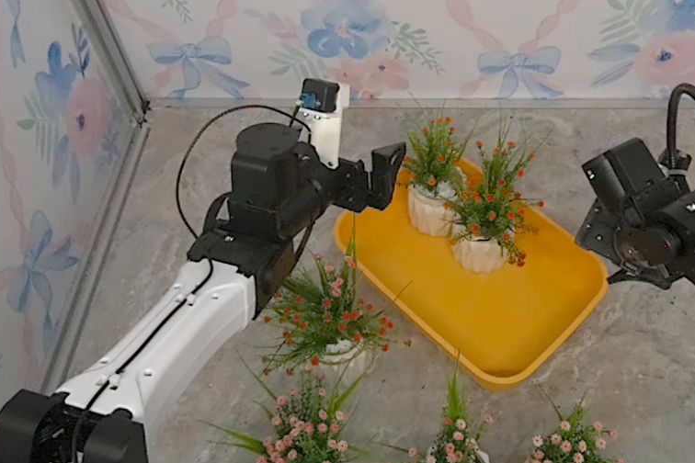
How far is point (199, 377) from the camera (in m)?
0.511
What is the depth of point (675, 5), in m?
1.113
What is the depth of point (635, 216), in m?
0.650
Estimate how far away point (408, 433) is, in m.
0.868
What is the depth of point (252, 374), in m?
0.762
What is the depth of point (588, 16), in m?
1.130
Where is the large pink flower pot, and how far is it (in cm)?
(306, 458), 69.3 cm
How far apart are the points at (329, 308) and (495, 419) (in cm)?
26.7
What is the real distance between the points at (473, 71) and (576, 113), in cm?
19.8
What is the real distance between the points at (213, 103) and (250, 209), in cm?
66.0
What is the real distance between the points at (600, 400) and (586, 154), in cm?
42.5
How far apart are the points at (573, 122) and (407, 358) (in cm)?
52.4
